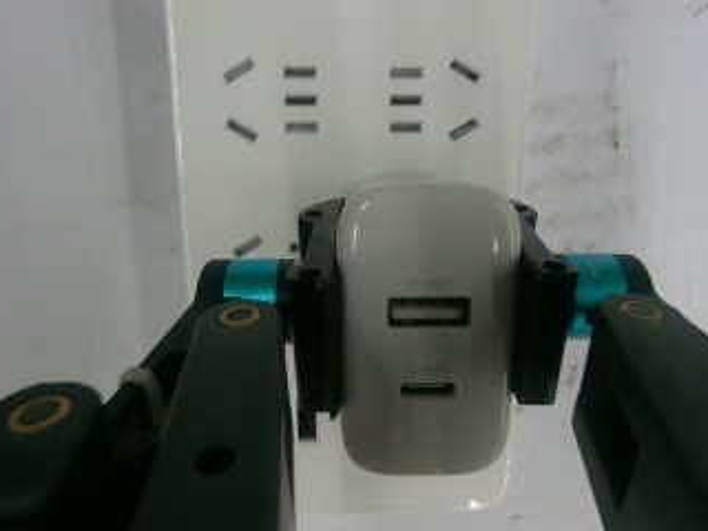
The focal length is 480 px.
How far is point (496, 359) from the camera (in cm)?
9.2
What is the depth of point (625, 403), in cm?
6.6
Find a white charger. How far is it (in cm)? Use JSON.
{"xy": [428, 246], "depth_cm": 8.8}
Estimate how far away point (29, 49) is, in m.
0.138
